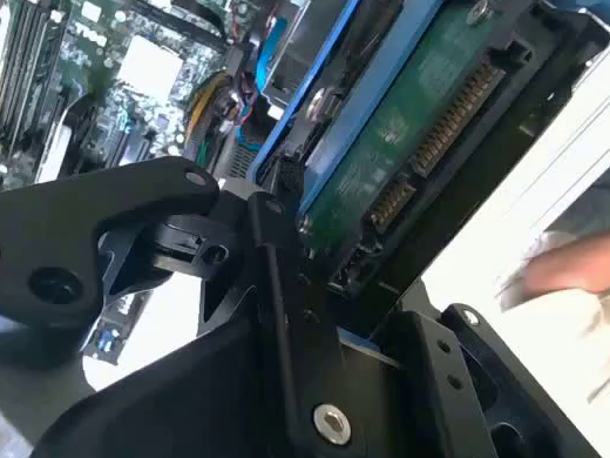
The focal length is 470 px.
Question: What's the camera depth reading for the point at x=418, y=268? Roughly is fine. Reply in plain English.
Answer: The depth is 11 cm.

Question: Which one is farther, camera-wise: the point at x=147, y=217 or the point at x=265, y=410? Reply in plain English.
Answer: Probably the point at x=147, y=217.

Question: Work out how far the point at x=147, y=217 is from the point at x=265, y=410. Roughly is fine. Reply in plain English.
Answer: Close to 5 cm.

Question: Let me know how far beyond the point at x=171, y=418 the point at x=411, y=285 sits along the viewing direction. Roughly is fine. Reply in plain English.
Answer: About 5 cm.

Question: Quick sanity check: the point at x=412, y=453 more than 4 cm out from the camera?
Answer: Yes.

Question: Tell me if the point at x=399, y=339 is nearer to the camera than 5.2 cm.
Answer: No.

Question: Determine the distance from the point at x=412, y=453 to the point at x=411, y=285. Roughly is fine. Reply in plain English.
Answer: That's roughly 4 cm.

